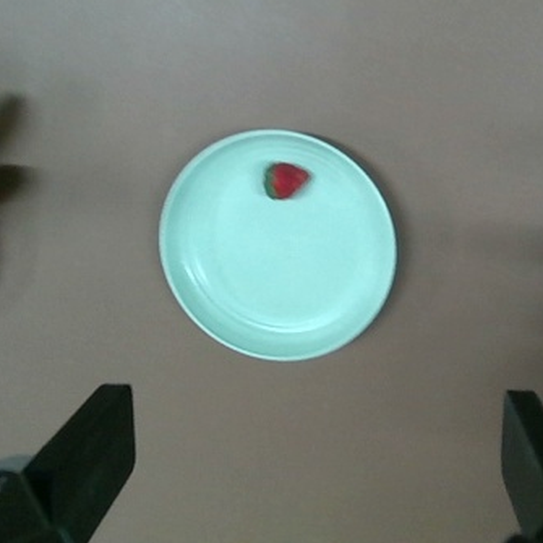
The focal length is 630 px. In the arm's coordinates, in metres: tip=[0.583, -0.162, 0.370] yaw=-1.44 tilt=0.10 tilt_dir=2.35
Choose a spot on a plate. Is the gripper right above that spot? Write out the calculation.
Plate: pixel (260, 279)
Where the gripper would land: (382, 200)
Gap right in the image ≈ -0.110 m
Gap up in the image ≈ -0.074 m
Image right, in the arm's axes = (cos(yaw), sin(yaw)) = (cos(-1.44), sin(-1.44)) = (0.130, -0.991)
Image up, in the arm's axes = (-sin(yaw), cos(yaw)) = (0.991, 0.130)
Move = gap right × image right + gap up × image up = -0.110 × (0.130, -0.991) + (-0.074) × (0.991, 0.130) = (-0.088, 0.099) m
New position = tip + move = (0.583, -0.162) + (-0.088, 0.099) = (0.495, -0.063) m
Distance to move = √((-0.088)² + 0.099²) = 0.132 m
Lined up (within 0.02 m)? 0.132 ≥ 0.02, so no
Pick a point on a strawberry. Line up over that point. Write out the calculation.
Strawberry: pixel (287, 182)
Where the gripper would land: (382, 200)
Gap right in the image ≈ -0.077 m
Gap up in the image ≈ 0.015 m
Image right, in the arm's axes = (cos(yaw), sin(yaw)) = (cos(-1.44), sin(-1.44)) = (0.130, -0.991)
Image up, in the arm's axes = (-sin(yaw), cos(yaw)) = (0.991, 0.130)
Move = gap right × image right + gap up × image up = -0.077 × (0.130, -0.991) + 0.015 × (0.991, 0.130) = (0.005, 0.078) m
New position = tip + move = (0.583, -0.162) + (0.005, 0.078) = (0.588, -0.084) m
Distance to move = √(0.005² + 0.078²) = 0.078 m
Lined up to begin with (within 0.02 m)? 0.078 ≥ 0.02, so no
